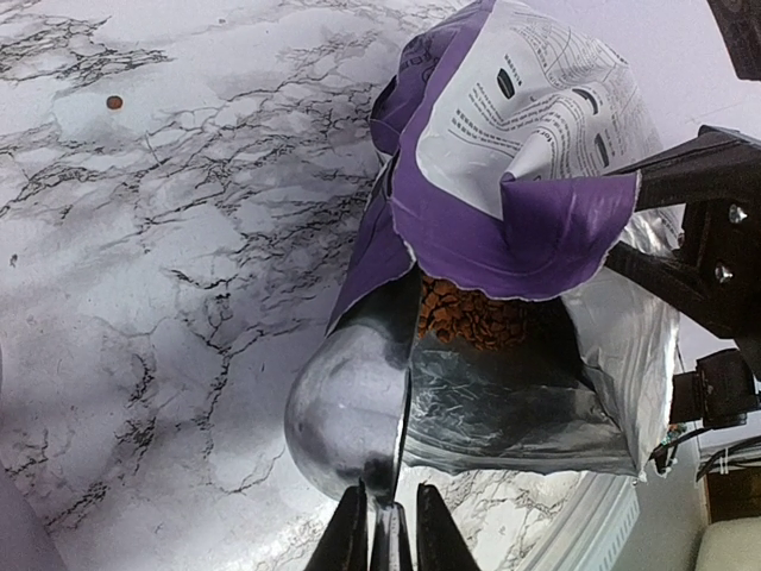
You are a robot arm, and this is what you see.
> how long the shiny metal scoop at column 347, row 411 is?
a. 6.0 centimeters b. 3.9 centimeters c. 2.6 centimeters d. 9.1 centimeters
a
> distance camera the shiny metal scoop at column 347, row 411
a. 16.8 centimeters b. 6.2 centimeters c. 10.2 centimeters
c
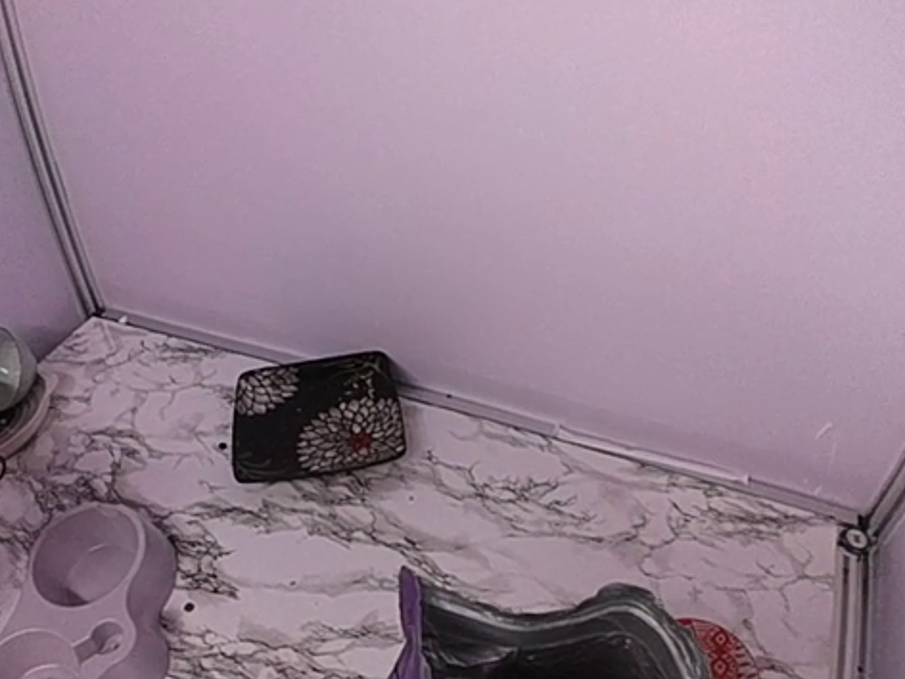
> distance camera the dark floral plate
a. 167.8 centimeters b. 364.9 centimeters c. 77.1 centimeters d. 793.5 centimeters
c
